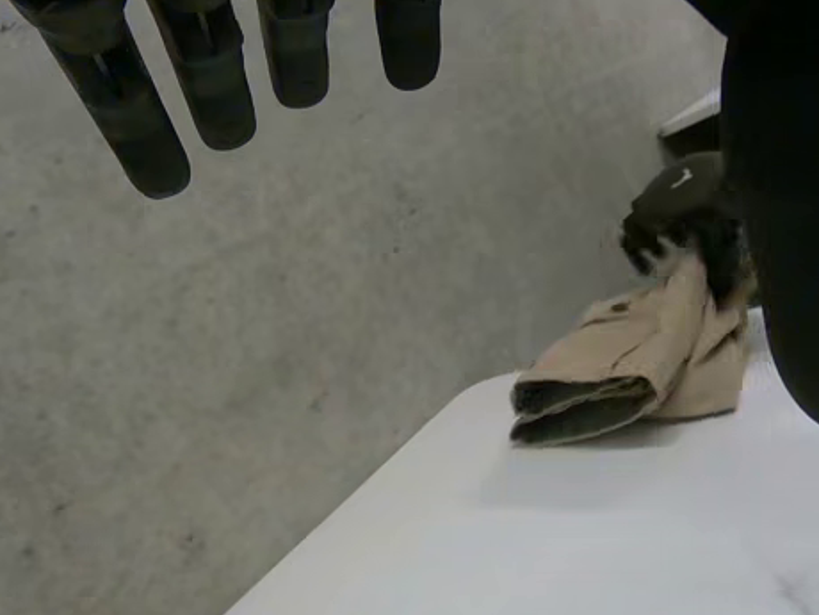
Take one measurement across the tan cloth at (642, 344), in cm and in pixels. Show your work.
Physical size ≈ 18.4 cm
Edge pixels: (533, 365), (742, 325)
Apparent size = sqrt((742 - 533)^2 + (365 - 325)^2) = 213 px
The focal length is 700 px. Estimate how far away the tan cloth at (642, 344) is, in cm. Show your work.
Distance from the camera = focal length * physical size / apparent size = 700 * 18.4 / 213 = 60.5 cm
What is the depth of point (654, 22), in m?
1.785
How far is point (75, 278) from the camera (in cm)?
62.7
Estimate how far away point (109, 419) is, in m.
0.622
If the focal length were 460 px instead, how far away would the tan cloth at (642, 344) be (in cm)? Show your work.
Distance from the camera = focal length * physical size / apparent size = 460 * 18.4 / 213 = 39.7 cm
